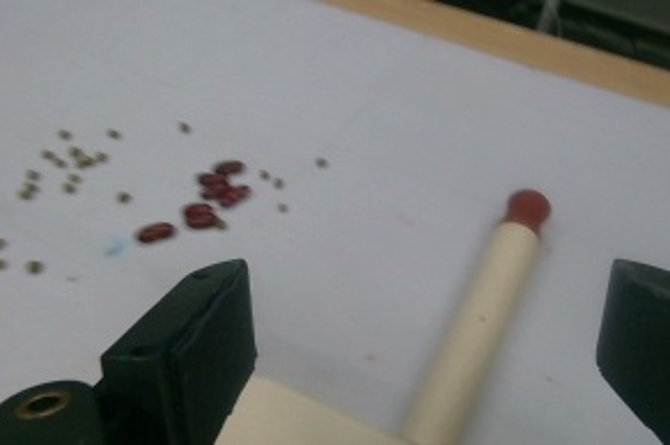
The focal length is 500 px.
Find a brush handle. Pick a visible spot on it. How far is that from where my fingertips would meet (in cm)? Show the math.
Where the fingertips would meet: at (426, 304), depth ≈ 11.2 cm
Brush handle: at (439, 411), depth ≈ 19.0 cm
Forward = object depth − fingertip depth = 19.0 − 11.2 = 7.8 cm
Right of the fingertips ≈ 1.1 cm
Down from the fingertips ≈ 4.6 cm
Distance = √(forward² + right² + down²) = √(7.8² + 1.1² + 4.6²) = 9.1 cm
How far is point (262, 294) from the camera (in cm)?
22.1
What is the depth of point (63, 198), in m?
0.25
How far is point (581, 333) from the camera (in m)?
0.22
